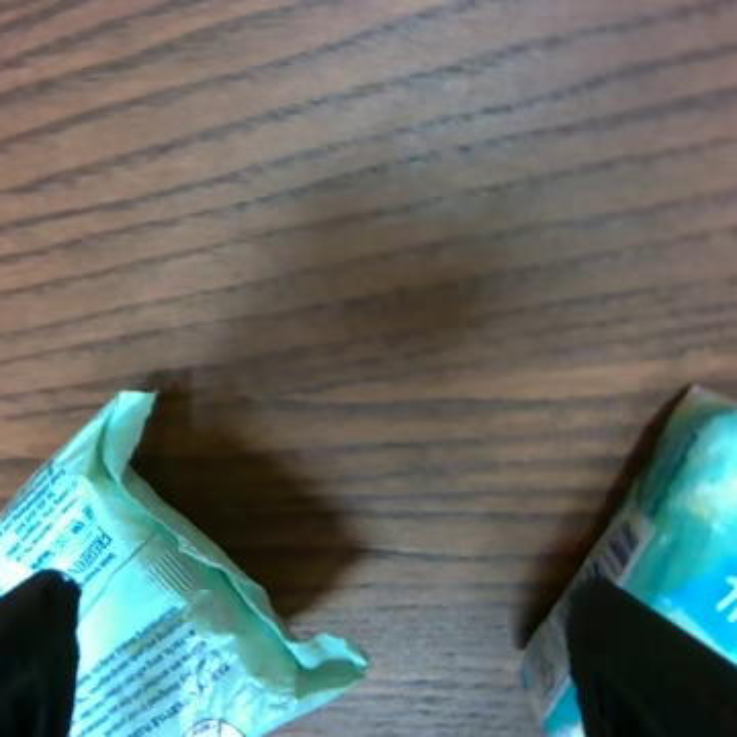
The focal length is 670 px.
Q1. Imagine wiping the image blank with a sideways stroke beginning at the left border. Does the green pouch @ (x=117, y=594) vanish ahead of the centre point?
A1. Yes

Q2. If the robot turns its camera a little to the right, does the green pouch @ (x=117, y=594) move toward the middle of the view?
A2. No

